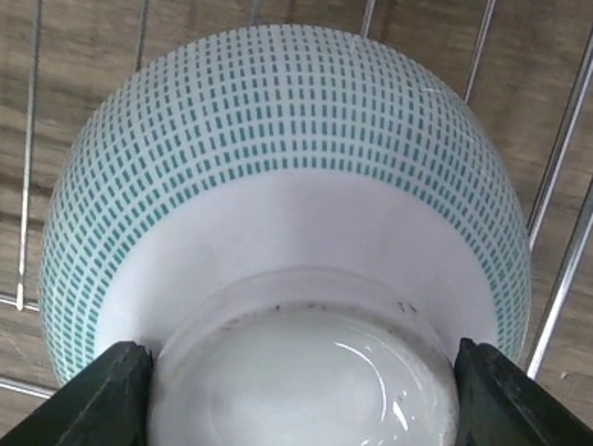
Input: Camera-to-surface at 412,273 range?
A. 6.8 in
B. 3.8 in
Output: B. 3.8 in
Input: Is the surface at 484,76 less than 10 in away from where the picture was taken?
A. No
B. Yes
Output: B. Yes
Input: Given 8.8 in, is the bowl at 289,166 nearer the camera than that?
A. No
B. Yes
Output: B. Yes
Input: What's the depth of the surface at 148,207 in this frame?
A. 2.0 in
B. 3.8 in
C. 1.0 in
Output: B. 3.8 in
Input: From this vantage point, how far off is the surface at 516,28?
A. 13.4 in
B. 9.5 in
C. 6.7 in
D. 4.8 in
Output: C. 6.7 in
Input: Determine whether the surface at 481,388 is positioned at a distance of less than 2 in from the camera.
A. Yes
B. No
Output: B. No
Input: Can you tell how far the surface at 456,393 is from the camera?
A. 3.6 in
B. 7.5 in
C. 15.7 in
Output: A. 3.6 in
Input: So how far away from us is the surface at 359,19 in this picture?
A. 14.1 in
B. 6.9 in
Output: B. 6.9 in
